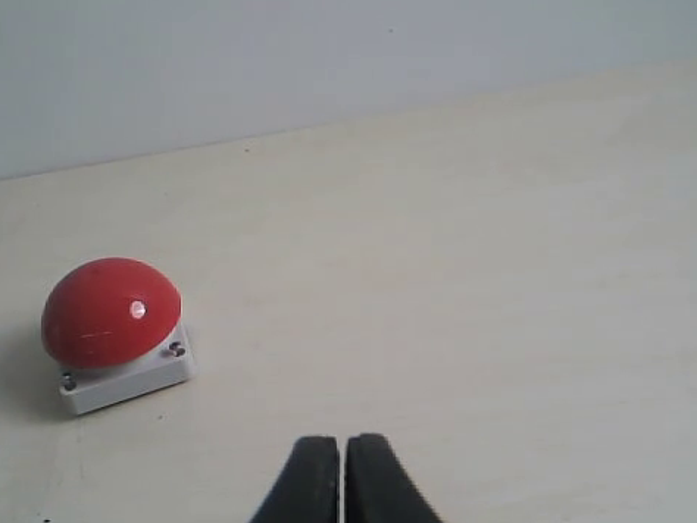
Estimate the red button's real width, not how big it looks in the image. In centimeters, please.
8.3 cm
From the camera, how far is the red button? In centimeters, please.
44.4 cm
